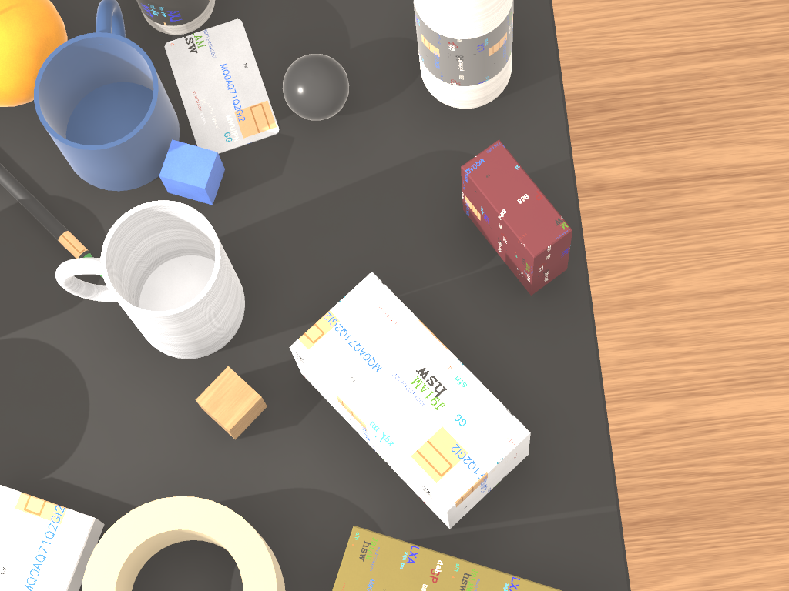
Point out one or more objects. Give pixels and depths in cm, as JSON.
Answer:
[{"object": "mug", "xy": [165, 277], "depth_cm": 117.7}, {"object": "box", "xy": [515, 217], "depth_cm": 109.0}]

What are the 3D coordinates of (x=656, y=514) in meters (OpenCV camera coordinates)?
(0.292, 0.244, 2.057)

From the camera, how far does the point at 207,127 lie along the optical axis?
3.956 feet

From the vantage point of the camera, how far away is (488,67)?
3.744 feet

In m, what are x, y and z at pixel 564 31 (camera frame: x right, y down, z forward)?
(0.204, -0.316, 2.212)

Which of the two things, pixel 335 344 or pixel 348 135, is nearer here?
pixel 335 344

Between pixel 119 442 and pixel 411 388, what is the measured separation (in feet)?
0.659

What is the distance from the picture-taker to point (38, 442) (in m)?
1.158

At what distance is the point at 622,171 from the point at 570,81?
0.128 metres

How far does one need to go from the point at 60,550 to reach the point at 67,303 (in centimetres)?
16.4

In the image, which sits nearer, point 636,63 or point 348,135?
point 348,135

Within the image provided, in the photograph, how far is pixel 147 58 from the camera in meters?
1.135

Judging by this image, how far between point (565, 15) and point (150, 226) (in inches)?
47.18

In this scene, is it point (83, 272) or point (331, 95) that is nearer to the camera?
point (83, 272)

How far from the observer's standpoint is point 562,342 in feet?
3.796

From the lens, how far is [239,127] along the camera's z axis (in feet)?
3.952

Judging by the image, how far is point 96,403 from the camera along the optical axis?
1.162 meters

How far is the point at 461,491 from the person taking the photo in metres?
1.062
